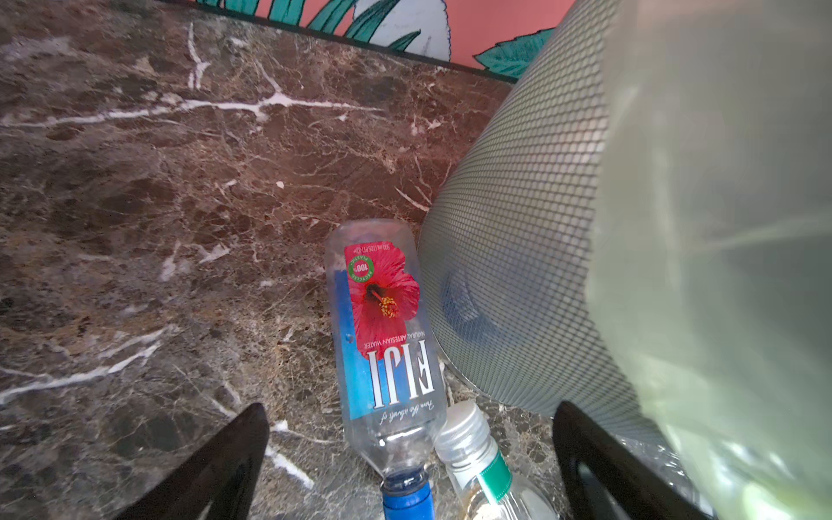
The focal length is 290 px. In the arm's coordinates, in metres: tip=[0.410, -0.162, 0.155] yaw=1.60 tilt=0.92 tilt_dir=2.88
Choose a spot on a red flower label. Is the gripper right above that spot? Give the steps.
Red flower label: at (382, 287)
Where the gripper would land: (352, 404)
Offset right in the image ≈ 0.013 m
Offset up in the image ≈ 0.063 m
Image right, in the arm's axes = (cos(yaw), sin(yaw)) = (cos(1.60), sin(1.60)) = (-0.029, 1.000)
Image up, in the arm's axes = (-sin(yaw), cos(yaw)) = (-1.000, -0.029)
Move = offset right * image right + offset up * image up = 0.013 * (-0.029, 1.000) + 0.063 * (-1.000, -0.029) = (-0.063, 0.011) m
New position = tip + move = (0.410, -0.162) + (-0.063, 0.011) = (0.347, -0.151) m
Length of the move = sqrt((-0.063)^2 + 0.011^2) = 0.064 m
Lined up (within 0.02 m)? 0.064 >= 0.02, so no
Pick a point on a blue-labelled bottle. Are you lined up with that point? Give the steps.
Blue-labelled bottle: at (391, 385)
Where the gripper would land: (352, 404)
Offset right in the image ≈ 0.020 m
Offset up in the image ≈ 0.009 m
Image right, in the arm's axes = (cos(yaw), sin(yaw)) = (cos(1.60), sin(1.60)) = (-0.029, 1.000)
Image up, in the arm's axes = (-sin(yaw), cos(yaw)) = (-1.000, -0.029)
Move = offset right * image right + offset up * image up = 0.020 * (-0.029, 1.000) + 0.009 * (-1.000, -0.029) = (-0.010, 0.020) m
New position = tip + move = (0.410, -0.162) + (-0.010, 0.020) = (0.400, -0.142) m
Length of the move = sqrt((-0.010)^2 + 0.020^2) = 0.022 m
Lined up (within 0.02 m)? 0.022 >= 0.02, so no
